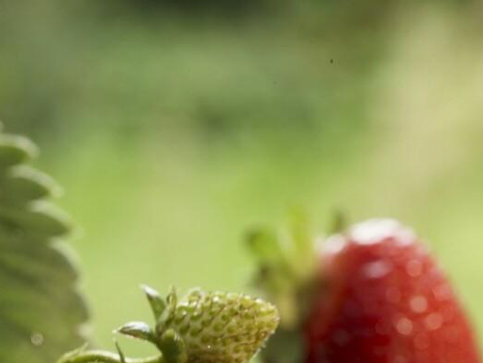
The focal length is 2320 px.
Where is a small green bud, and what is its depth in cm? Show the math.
Pixel: (220, 332)
Endpoints: (184, 346), (275, 309)
Size in the image = sqrt((275 - 184)**2 + (346 - 309)**2) = 98 px
Actual size ~ 1.2 cm
Depth = focal length * actual size / size in the image = 2320 * 1.2 / 98 = 28.4 cm
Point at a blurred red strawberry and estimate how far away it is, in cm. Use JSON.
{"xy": [365, 321], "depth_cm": 42.6}
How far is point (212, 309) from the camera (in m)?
0.282
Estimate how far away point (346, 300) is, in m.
0.426
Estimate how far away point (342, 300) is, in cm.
42.7
